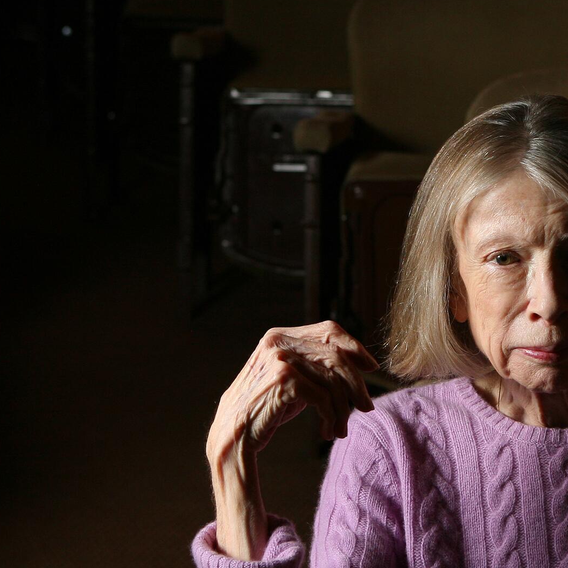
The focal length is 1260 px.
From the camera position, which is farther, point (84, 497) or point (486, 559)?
point (84, 497)

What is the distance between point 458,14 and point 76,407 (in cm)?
113

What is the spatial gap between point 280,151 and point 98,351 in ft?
1.99

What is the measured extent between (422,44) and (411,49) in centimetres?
2

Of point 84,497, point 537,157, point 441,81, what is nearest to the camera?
point 537,157

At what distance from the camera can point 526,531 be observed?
37.0 inches

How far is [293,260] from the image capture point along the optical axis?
9.51ft

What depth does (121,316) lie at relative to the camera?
9.66ft

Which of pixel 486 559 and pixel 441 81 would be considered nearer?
pixel 486 559

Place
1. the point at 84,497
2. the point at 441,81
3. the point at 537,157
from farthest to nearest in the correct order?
the point at 441,81 → the point at 84,497 → the point at 537,157

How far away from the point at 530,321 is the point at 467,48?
1.82 meters

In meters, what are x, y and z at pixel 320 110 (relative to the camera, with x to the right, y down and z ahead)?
(0.08, -0.39, 2.81)

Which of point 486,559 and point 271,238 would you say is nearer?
point 486,559

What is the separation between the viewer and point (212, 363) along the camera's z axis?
273cm

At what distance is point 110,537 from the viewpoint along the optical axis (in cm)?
211

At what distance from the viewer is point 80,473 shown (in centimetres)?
229

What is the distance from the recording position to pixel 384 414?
0.98m

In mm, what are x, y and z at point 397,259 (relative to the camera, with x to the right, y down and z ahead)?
(199, -44, 2217)

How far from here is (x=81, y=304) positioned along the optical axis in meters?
3.00

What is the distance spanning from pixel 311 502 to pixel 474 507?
1.30m

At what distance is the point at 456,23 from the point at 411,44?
0.11 m

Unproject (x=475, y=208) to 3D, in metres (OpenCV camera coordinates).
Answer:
(0.14, -0.06, 0.91)

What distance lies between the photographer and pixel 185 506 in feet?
7.22
